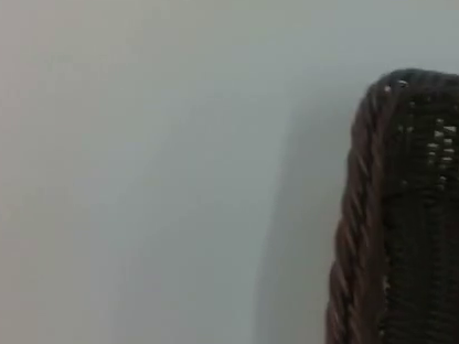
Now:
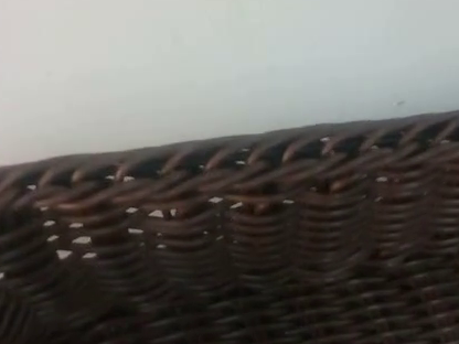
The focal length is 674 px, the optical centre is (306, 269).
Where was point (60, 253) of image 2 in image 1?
[439, 130]
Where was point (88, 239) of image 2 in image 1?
[454, 128]
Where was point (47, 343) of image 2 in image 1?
[399, 186]
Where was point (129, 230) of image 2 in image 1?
out of view
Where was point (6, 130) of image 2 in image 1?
hidden
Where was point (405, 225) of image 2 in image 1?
out of view
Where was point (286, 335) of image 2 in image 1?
out of view
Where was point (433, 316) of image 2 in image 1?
out of view
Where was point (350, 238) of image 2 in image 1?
out of view
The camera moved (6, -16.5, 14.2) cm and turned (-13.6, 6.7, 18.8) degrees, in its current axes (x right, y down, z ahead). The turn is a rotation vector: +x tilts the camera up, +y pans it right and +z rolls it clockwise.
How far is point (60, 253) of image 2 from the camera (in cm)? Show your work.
In image 1: (439, 130)
Lens distortion: small
Corrected for the turn = (439, 130) rotated by (13.6, -6.7, -18.8) degrees = (285, -70)
Shift in y = -70 - 253 = -323 px
Pixels from centre = -70 - 269 = -339 px
Depth = (focal length · move down - pixels from centre · move ahead) / shift = (674 · (-16.5) - (-339) · 14.2) / (-323) = (-11121 - (-4813.8)) / (-323) = -6307.2 / (-323) = 19.5 cm
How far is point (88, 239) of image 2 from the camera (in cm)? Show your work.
In image 1: (454, 128)
Lens distortion: small
Corrected for the turn = (454, 128) rotated by (13.6, -6.7, -18.8) degrees = (299, -77)
Shift in y = -77 - 239 = -316 px
Pixels from centre = -77 - 269 = -346 px
Depth = (focal length · move down - pixels from centre · move ahead) / shift = (674 · (-16.5) - (-346) · 14.2) / (-316) = (-11121 - (-4913.2)) / (-316) = -6207.8 / (-316) = 19.6 cm
